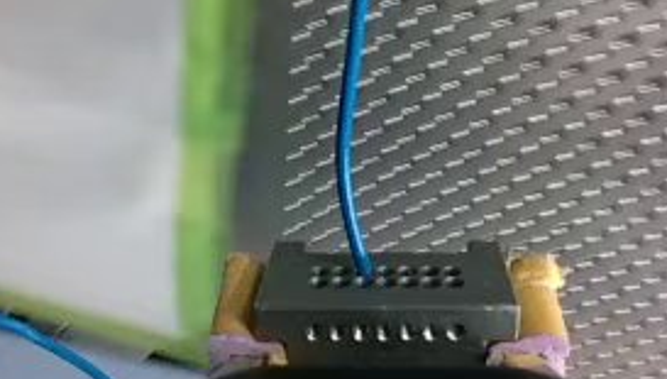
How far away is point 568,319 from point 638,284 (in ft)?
0.168

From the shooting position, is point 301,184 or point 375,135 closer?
point 375,135

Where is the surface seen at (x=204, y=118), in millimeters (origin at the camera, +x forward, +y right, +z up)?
(466, -81, 45)

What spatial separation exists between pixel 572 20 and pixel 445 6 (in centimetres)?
6.5

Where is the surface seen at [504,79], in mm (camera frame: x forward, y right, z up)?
(389, 92, 59)

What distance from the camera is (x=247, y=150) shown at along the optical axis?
1.540 feet

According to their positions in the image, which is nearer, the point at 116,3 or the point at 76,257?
the point at 116,3

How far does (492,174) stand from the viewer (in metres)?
0.424

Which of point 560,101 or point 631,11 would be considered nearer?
point 631,11

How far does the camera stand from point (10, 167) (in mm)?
557

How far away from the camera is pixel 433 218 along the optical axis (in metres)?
0.454

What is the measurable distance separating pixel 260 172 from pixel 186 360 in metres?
0.213

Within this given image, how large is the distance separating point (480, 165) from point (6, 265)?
0.408 meters

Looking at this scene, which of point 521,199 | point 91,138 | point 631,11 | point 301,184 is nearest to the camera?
point 631,11

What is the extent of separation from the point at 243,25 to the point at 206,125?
0.077 m

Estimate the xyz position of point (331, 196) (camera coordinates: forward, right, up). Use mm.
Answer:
(471, -2, -5)

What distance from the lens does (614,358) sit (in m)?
0.471

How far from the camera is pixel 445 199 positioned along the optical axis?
44.3cm

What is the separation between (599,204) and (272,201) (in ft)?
0.676

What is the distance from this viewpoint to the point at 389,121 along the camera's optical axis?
425 millimetres

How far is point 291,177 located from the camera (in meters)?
0.471

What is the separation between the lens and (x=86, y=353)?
2.113ft

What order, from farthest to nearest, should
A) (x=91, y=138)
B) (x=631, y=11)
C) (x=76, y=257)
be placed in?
(x=76, y=257), (x=91, y=138), (x=631, y=11)
